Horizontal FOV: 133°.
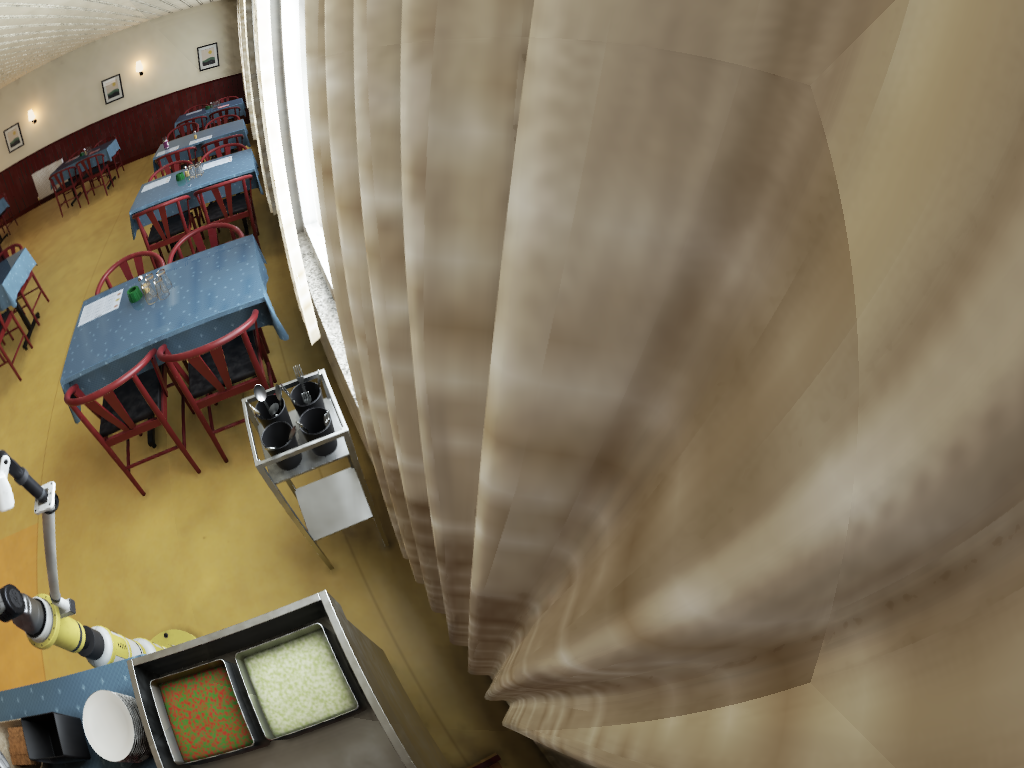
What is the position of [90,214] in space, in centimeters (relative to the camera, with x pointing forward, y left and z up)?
(414.3, 638.5, 256.8)

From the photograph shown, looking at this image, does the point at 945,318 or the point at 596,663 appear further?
the point at 596,663

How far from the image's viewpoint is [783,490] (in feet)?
0.21

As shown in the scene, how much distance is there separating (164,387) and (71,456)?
3.919ft

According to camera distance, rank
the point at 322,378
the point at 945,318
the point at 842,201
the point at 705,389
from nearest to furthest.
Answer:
the point at 945,318 < the point at 842,201 < the point at 705,389 < the point at 322,378

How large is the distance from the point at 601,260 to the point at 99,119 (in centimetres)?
1048.0

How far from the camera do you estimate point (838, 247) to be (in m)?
0.06

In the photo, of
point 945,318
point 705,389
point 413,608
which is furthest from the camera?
point 413,608

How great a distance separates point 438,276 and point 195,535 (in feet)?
7.57

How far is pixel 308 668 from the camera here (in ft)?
2.55

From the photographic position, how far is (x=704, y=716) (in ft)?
0.49

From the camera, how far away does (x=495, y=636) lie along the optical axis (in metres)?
0.49

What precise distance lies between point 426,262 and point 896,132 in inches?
7.02

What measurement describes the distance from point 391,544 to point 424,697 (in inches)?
27.95

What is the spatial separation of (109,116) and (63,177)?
190.7 centimetres

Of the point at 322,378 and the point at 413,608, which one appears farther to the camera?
the point at 413,608

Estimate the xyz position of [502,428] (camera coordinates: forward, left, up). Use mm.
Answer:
(166, 4, -17)

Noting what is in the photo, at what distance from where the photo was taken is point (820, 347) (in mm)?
63

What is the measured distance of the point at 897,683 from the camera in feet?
0.21

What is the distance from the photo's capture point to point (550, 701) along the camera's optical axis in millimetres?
450

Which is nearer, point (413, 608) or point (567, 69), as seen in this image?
point (567, 69)

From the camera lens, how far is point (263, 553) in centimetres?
173.3

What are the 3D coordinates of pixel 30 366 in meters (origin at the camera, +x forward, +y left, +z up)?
(2.202, 4.231, 0.154)
